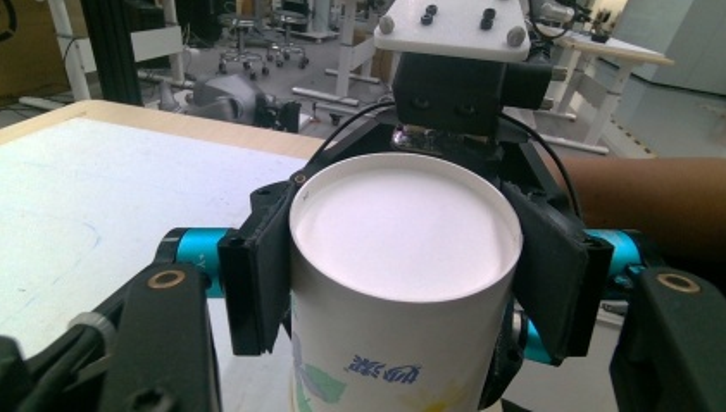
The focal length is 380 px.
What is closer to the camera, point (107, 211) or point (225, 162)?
point (107, 211)

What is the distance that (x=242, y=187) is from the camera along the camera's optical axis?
40.0cm

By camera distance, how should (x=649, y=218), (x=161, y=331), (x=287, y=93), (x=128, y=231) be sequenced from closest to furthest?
(x=161, y=331) < (x=649, y=218) < (x=128, y=231) < (x=287, y=93)

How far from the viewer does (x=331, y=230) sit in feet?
0.29

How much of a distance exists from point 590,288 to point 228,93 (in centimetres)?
196.0

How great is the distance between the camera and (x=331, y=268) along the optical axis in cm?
7.9

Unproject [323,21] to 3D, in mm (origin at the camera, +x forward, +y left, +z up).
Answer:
(4817, 513, 2387)

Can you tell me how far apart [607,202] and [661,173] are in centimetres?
4.4

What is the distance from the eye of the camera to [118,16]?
1.08 metres

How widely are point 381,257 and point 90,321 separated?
2.13 inches

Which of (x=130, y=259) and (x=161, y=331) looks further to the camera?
(x=130, y=259)

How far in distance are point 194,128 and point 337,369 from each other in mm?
530

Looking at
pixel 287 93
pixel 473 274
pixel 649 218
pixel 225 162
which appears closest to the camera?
pixel 473 274

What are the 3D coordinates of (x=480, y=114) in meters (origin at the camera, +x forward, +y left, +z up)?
(0.148, -0.046, 0.036)

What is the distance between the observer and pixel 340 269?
0.258ft

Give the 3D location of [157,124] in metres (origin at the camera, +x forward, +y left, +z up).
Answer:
(0.529, 0.292, 0.115)

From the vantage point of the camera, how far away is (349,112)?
238.7 cm

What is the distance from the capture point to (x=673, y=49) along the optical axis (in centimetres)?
423.8

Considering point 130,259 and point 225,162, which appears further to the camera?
point 225,162

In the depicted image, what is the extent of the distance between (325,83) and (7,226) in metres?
2.94

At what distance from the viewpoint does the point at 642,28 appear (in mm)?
4385

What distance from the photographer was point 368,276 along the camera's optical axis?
77mm

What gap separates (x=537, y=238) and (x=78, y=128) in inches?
21.85
